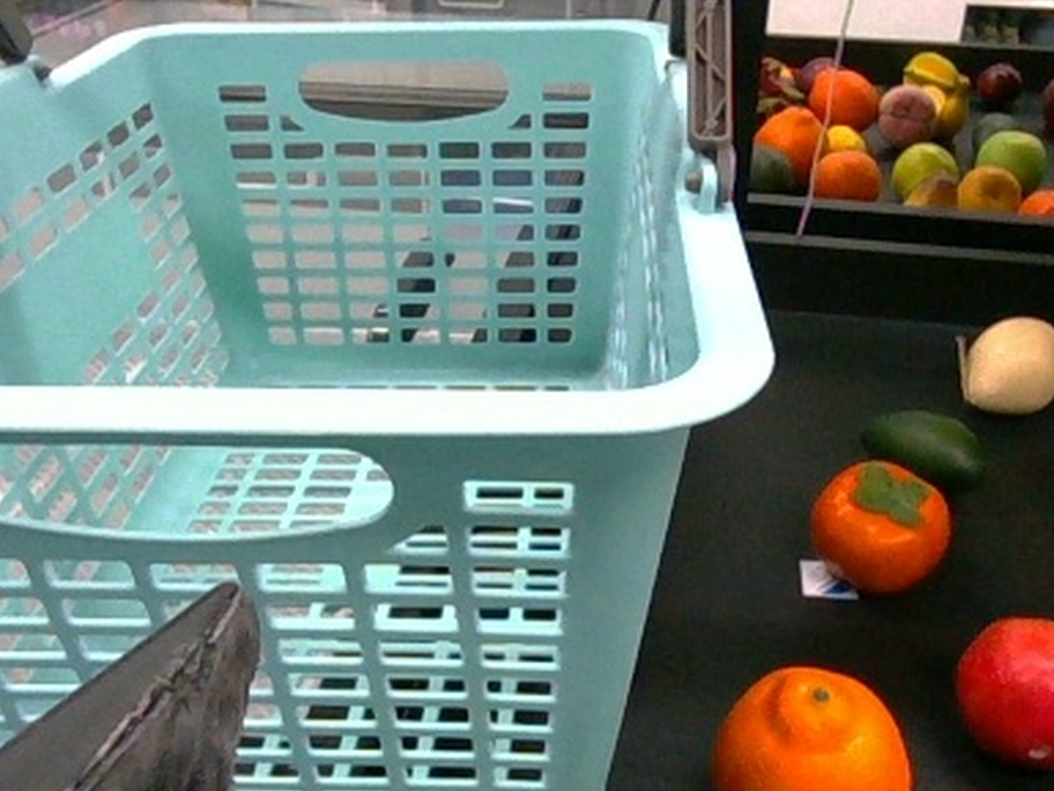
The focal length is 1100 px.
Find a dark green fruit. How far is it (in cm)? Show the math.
Position in the image: (932, 444)
Endpoints: (875, 419), (983, 471)
Size in pixels = √((983 - 875)² + (471 - 419)²) = 120 px
Actual size ≈ 8.2 cm
Distance = focal length · actual size / size in pixels = 1100 · 8.2 / 120 = 75.2 cm
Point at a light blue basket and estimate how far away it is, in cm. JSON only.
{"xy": [146, 327], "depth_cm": 47.9}
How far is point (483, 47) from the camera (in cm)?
52.4
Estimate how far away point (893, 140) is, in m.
1.414
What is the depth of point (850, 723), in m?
0.503
